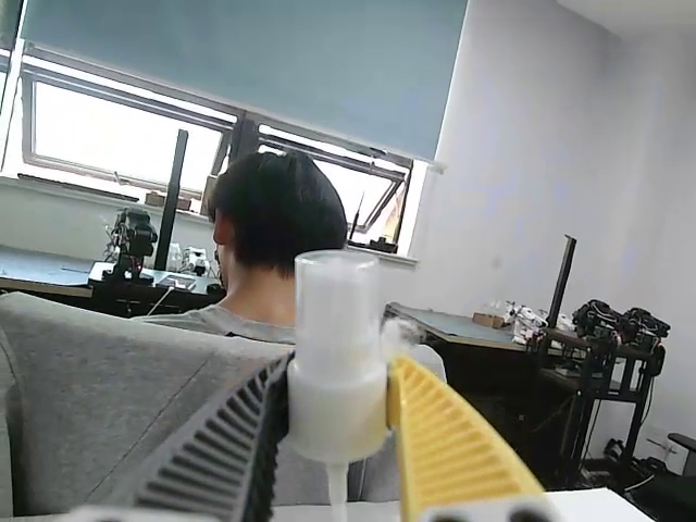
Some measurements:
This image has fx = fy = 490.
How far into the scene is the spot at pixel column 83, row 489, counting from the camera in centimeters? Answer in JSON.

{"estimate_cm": 51}

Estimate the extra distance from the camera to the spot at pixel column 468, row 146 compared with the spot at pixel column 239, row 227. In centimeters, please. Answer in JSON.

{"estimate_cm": 228}

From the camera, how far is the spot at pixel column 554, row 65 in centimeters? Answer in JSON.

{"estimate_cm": 310}

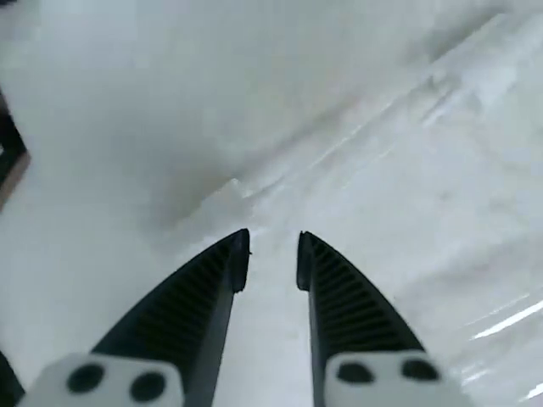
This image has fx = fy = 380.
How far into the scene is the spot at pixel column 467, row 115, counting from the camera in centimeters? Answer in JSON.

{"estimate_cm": 17}

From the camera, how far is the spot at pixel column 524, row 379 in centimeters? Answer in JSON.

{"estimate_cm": 19}

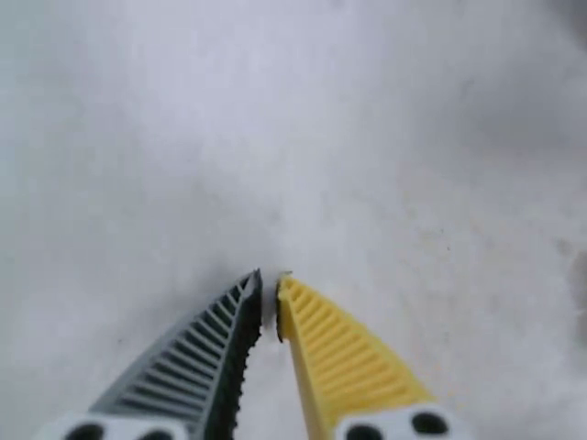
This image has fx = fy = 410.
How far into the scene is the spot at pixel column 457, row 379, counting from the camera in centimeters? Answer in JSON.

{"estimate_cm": 14}

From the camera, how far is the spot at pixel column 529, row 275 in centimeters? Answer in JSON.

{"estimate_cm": 14}

